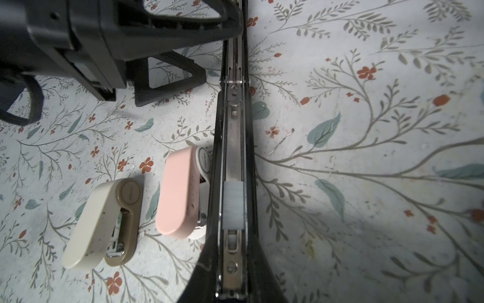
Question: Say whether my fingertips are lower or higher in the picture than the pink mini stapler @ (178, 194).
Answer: lower

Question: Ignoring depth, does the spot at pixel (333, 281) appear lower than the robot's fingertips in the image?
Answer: yep

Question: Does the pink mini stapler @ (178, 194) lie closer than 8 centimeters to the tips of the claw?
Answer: yep

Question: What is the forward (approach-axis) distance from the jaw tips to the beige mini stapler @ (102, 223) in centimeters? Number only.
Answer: 3.0

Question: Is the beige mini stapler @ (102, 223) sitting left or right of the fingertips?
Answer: left

